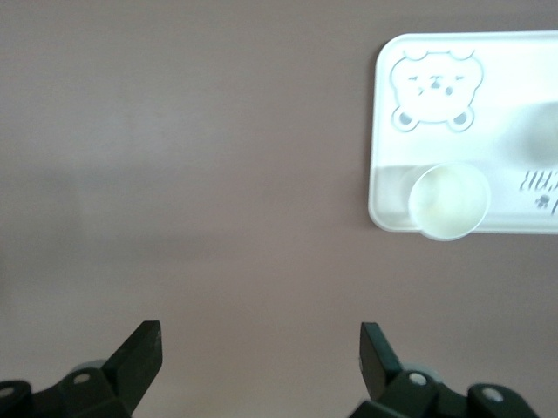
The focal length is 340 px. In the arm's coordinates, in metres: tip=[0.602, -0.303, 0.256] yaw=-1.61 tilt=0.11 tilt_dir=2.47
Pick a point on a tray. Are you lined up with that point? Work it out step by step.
Tray: at (506, 78)
Spot straight below the gripper: (287, 224)
Gap right in the image: about 0.250 m
Gap up in the image: about 0.169 m
Image right, in the arm's axes = (cos(yaw), sin(yaw)) = (cos(-1.61), sin(-1.61)) = (-0.039, -0.999)
Image up, in the arm's axes = (-sin(yaw), cos(yaw)) = (0.999, -0.039)
Move = gap right * image right + gap up * image up = 0.250 * (-0.039, -0.999) + 0.169 * (0.999, -0.039) = (0.159, -0.256) m
Goal = tip + move = (0.602, -0.303) + (0.159, -0.256) = (0.761, -0.559) m
Distance to move = sqrt(0.159^2 + (-0.256)^2) = 0.301 m
Lined up (within 0.02 m)? 0.301 >= 0.02, so no
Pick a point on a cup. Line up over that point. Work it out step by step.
Cup: at (450, 201)
Spot straight below the gripper: (287, 224)
Gap right in the image: about 0.199 m
Gap up in the image: about 0.029 m
Image right, in the arm's axes = (cos(yaw), sin(yaw)) = (cos(-1.61), sin(-1.61)) = (-0.039, -0.999)
Image up, in the arm's axes = (-sin(yaw), cos(yaw)) = (0.999, -0.039)
Move = gap right * image right + gap up * image up = 0.199 * (-0.039, -0.999) + 0.029 * (0.999, -0.039) = (0.021, -0.200) m
Goal = tip + move = (0.602, -0.303) + (0.021, -0.200) = (0.623, -0.503) m
Distance to move = sqrt(0.021^2 + (-0.200)^2) = 0.201 m
Lined up to begin with (within 0.02 m)? 0.201 >= 0.02, so no
